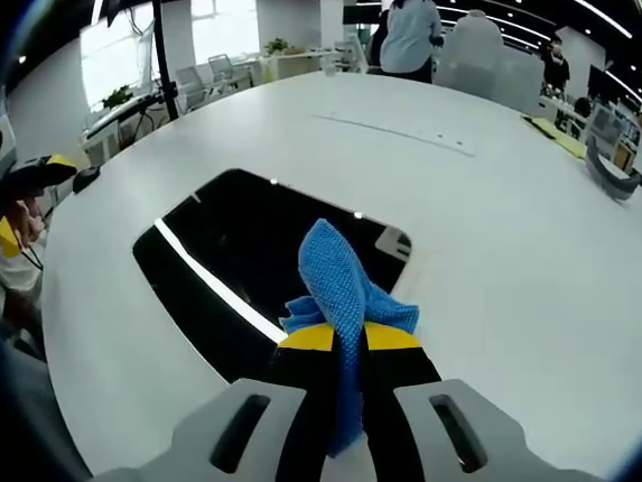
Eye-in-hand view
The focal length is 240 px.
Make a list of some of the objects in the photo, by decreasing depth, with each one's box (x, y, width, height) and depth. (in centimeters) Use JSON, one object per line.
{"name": "green potted plant", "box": [264, 38, 25, 18], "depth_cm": 328.1}
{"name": "office chair", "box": [208, 54, 26, 29], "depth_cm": 302.6}
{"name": "office chair", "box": [176, 66, 32, 47], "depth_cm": 207.9}
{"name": "office chair", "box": [347, 34, 23, 40], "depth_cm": 193.4}
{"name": "black glass panel", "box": [133, 170, 278, 212], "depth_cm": 19.0}

